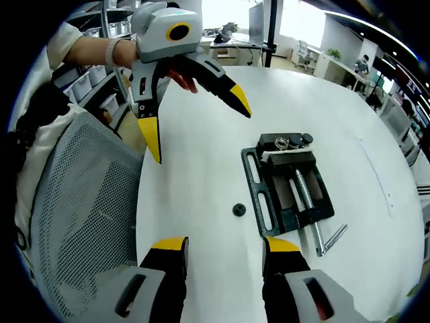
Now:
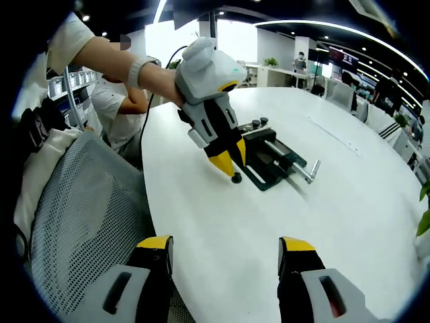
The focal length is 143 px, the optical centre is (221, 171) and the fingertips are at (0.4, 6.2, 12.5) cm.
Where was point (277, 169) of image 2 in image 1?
[290, 221]
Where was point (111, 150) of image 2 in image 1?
[108, 133]
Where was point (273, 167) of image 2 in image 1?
[287, 217]
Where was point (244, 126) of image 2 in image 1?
[278, 138]
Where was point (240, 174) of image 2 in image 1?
[244, 208]
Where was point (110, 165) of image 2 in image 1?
[105, 151]
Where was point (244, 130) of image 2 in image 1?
[275, 144]
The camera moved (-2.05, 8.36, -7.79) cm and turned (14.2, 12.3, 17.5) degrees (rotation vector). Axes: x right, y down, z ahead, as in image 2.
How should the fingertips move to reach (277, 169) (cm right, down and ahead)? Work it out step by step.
In image 1: (290, 221)
Lens distortion: noticeable, but triangulation still works here
Without the rotation = (290, 221) rotated by (-14.2, -12.3, -17.5) degrees = (277, 238)
Shift in y = 238 - 169 = 69 px
Pixels from centre = 238 - 171 = 67 px
Depth = (focal length * move down - pixels from centre * move ahead) / shift = (143 * 8.36 - 67 * (-7.79)) / 69 = (1195.48 - (-521.93)) / 69 = 1717.41 / 69 = 24.9 cm
Right of the camera ≈ 10.2 cm
Down from the camera ≈ -0.4 cm
From the fingertips = (right, down, depth) - fingertips = (10.2, -0.4, 24.9) - (0.4, 6.2, 12.5) = (9.8, -6.6, 12.4) cm
Would the fingertips close on that exact spot? no
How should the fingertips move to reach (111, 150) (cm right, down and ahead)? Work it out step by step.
In image 1: (108, 133)
Lens distortion: too large to triangulate
Estimated depth ≈ 22.2 cm
Right of the camera ≈ -22.1 cm
Down from the camera ≈ -4.2 cm
From the fingertips = (right, down, depth) - fingertips = (-22.1, -4.2, 22.2) - (0.4, 6.2, 12.5) = (-22.5, -10.4, 9.7) cm
Would the fingertips close on that exact spot? no
